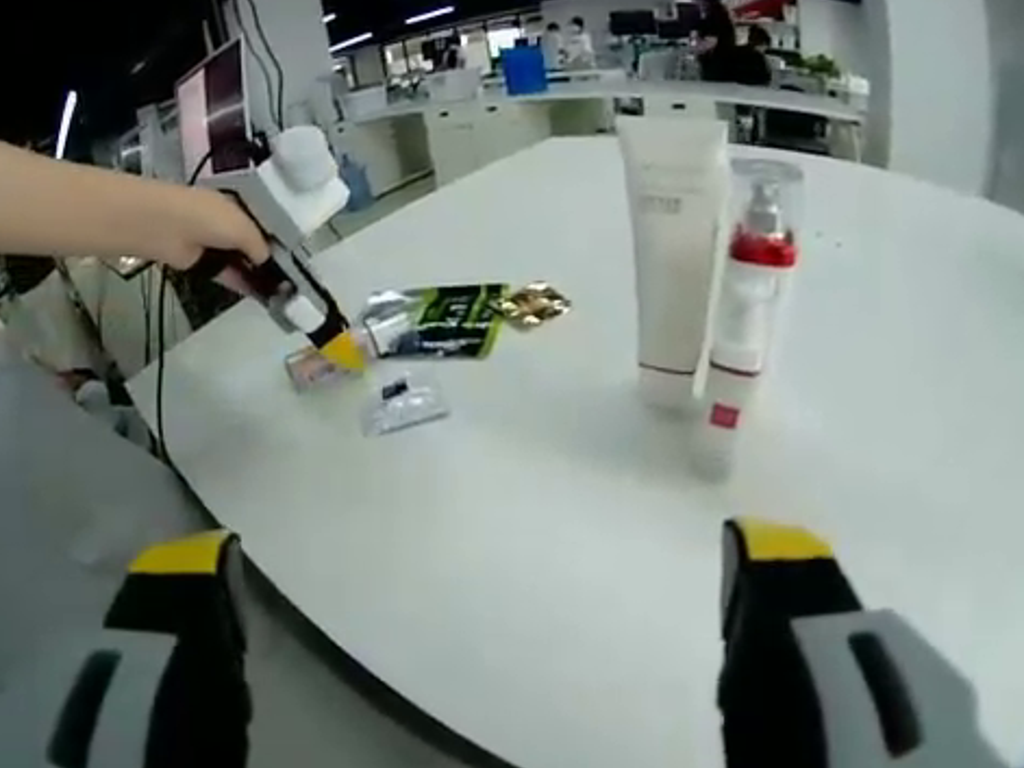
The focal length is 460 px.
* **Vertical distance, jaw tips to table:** 0.10 meters
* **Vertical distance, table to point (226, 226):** 0.16 meters
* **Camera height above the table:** 0.22 meters
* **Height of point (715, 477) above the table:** 0.00 meters
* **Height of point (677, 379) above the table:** 0.03 meters
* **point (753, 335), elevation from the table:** 0.10 meters
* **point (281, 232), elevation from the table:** 0.14 meters
